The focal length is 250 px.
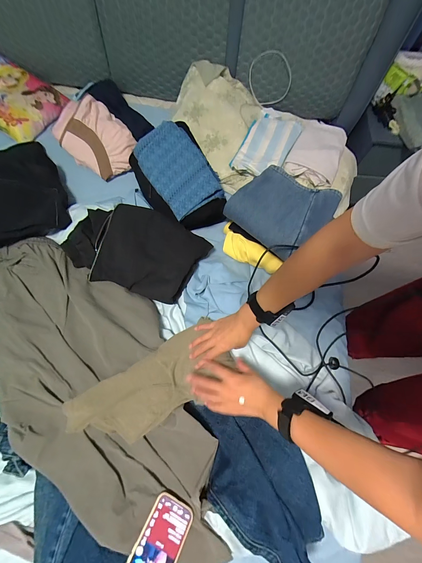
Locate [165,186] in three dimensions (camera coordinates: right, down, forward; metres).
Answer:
(-0.128, -0.268, 0.700)

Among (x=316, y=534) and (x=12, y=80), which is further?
(x=12, y=80)

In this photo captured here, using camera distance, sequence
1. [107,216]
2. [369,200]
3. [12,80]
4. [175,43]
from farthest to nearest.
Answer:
[12,80] → [175,43] → [107,216] → [369,200]

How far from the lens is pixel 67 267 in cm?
65.6

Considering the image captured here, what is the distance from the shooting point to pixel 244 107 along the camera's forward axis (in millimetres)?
900

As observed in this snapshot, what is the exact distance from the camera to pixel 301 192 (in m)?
0.66

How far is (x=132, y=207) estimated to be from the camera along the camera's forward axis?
27.68 inches

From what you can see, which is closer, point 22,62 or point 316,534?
point 316,534

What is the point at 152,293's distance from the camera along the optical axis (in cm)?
65.1

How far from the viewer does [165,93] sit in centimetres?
94.4

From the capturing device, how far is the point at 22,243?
25.41 inches

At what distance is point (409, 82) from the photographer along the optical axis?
909 mm

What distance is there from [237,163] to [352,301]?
606 mm

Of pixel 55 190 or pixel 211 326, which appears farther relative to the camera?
pixel 55 190

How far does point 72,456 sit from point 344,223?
660 mm

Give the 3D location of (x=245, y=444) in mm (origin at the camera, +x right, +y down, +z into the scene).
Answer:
(67, 314, 480)

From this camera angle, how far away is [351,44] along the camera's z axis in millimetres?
804

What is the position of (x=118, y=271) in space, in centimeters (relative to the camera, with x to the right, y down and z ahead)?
(-24.6, -2.6, 65.9)

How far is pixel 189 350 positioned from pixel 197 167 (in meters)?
0.50

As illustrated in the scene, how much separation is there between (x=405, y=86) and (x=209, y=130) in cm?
75.5

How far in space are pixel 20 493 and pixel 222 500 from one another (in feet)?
1.42

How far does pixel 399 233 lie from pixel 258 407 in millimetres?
349

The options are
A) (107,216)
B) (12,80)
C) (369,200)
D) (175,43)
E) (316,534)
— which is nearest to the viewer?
(369,200)
